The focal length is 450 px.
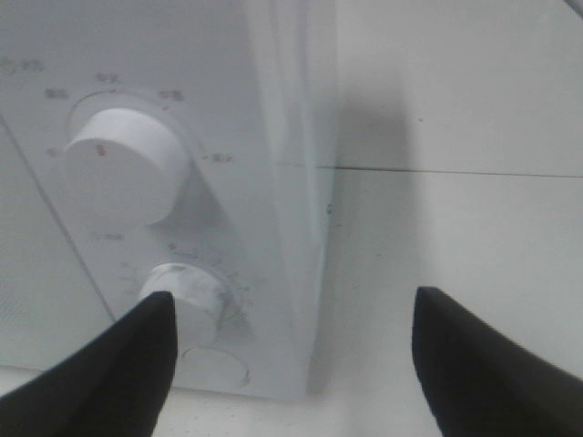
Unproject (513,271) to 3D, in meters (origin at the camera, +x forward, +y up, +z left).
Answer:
(0.339, -0.051, -0.163)

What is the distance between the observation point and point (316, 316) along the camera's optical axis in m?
0.289

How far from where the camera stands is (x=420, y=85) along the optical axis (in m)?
0.572

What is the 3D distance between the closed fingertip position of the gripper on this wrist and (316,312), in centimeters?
17.3

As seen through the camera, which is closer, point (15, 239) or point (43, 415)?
point (43, 415)

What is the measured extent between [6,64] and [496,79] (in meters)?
0.564

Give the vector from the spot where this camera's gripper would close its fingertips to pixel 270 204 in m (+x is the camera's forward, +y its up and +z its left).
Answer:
(0.039, 0.031, 0.008)

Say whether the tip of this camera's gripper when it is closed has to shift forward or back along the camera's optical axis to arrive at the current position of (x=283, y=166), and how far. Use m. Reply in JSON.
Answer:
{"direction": "forward", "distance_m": 0.047}

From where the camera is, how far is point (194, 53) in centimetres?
12.7

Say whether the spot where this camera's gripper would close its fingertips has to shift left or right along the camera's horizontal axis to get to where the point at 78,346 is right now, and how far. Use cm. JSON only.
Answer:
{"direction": "left", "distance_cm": 4.0}

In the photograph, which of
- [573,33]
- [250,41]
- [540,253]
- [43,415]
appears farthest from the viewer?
[573,33]

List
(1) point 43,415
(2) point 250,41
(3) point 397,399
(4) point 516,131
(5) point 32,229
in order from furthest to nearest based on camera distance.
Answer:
(4) point 516,131, (3) point 397,399, (5) point 32,229, (2) point 250,41, (1) point 43,415

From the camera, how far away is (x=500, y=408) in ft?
0.260

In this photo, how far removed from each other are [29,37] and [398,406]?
0.825ft

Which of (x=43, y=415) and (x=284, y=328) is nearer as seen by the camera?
(x=43, y=415)

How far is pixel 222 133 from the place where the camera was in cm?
14.3

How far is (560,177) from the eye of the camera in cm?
42.3

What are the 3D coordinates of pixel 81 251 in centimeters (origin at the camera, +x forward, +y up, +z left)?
(19.1, -2.0, 8.7)

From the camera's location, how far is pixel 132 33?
125mm

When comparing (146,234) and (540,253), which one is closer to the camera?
(146,234)

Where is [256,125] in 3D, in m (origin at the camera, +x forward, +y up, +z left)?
(0.139, 0.024, 0.011)

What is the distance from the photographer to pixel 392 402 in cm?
26.6

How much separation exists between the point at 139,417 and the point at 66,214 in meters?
0.101

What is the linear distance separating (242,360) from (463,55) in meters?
0.558

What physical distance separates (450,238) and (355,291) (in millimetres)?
96

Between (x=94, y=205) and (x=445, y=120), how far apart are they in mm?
436

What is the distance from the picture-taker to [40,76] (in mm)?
139
